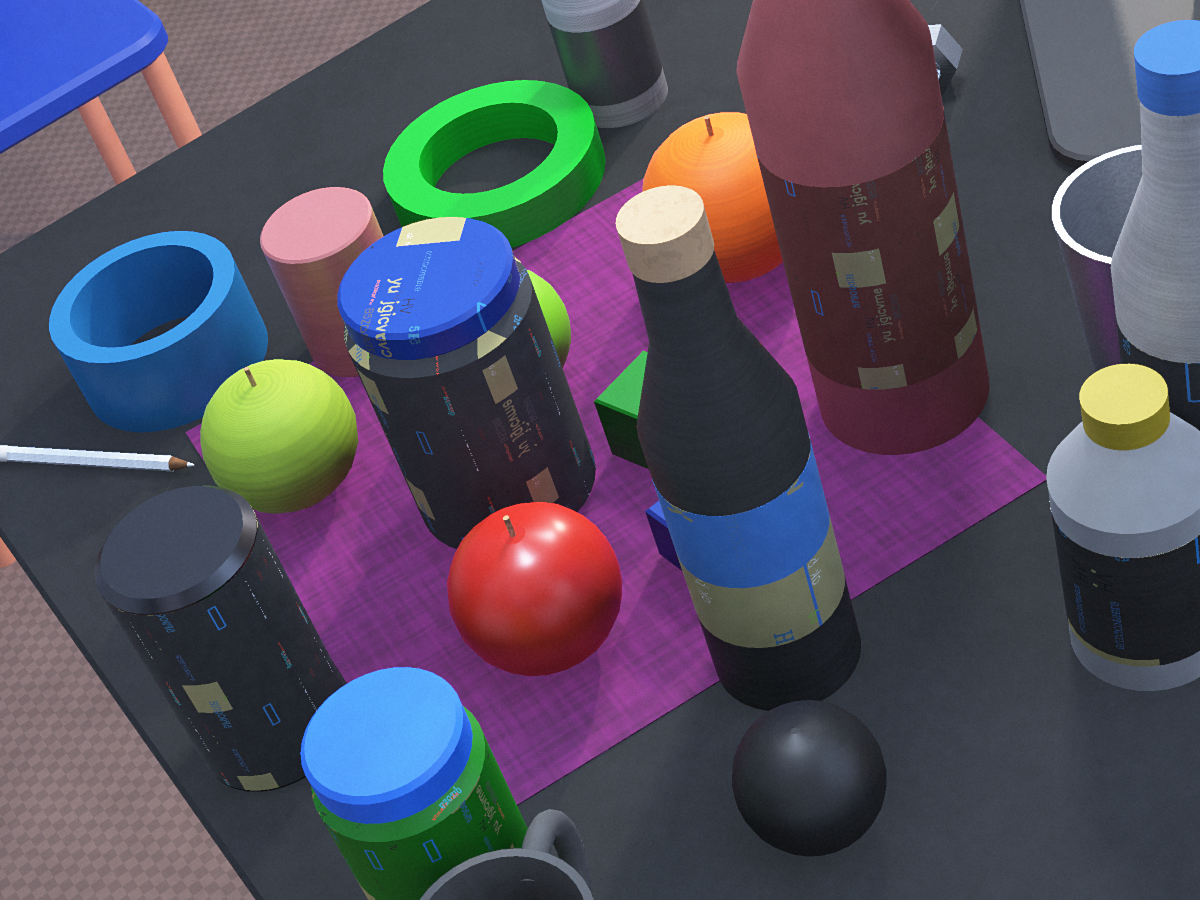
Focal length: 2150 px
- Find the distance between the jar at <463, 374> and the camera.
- Its depth is about 872 mm.
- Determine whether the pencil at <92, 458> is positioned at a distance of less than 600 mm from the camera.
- No
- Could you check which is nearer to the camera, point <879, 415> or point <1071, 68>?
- Point <879, 415>, I think.
